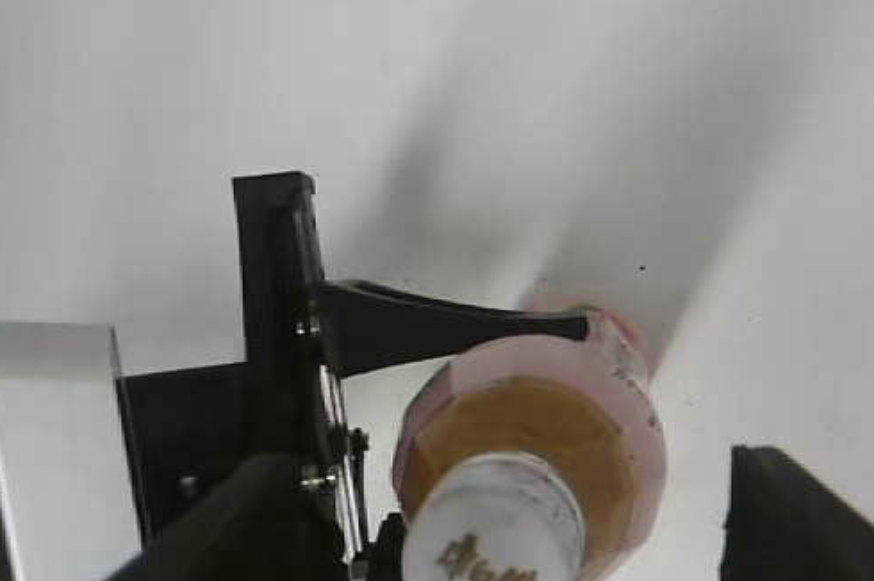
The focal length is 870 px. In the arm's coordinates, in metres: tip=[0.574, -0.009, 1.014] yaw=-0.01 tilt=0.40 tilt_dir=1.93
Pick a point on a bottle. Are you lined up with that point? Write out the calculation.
Bottle: at (546, 428)
Going straight down, the gripper lands at: (527, 491)
Error right in the image ≈ -0.001 m
Error up in the image ≈ 0.004 m
Image right, in the arm's axes = (cos(yaw), sin(yaw)) = (cos(-0.01), sin(-0.01)) = (1.000, -0.010)
Image up, in the arm's axes = (-sin(yaw), cos(yaw)) = (0.010, 1.000)
Move = error right × image right + error up × image up = -0.001 × (1.000, -0.010) + 0.004 × (0.010, 1.000) = (-0.001, 0.004) m
Target = tip + move = (0.574, -0.009) + (-0.001, 0.004) = (0.573, -0.005) m
Length of the move = √((-0.001)² + 0.004²) = 0.004 m
Lined up (within 0.02 m)? 0.004 < 0.02, so yes
